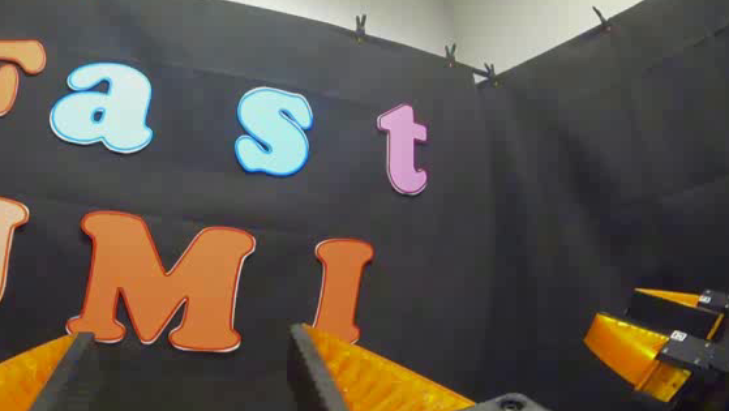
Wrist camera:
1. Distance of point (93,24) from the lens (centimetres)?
84.6 centimetres
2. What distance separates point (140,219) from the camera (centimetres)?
76.3 centimetres
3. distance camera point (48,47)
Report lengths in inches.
29.7 inches
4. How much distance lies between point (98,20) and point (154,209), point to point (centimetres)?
65.6 centimetres
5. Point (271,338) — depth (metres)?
0.871 metres
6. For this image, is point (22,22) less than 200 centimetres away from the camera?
Yes
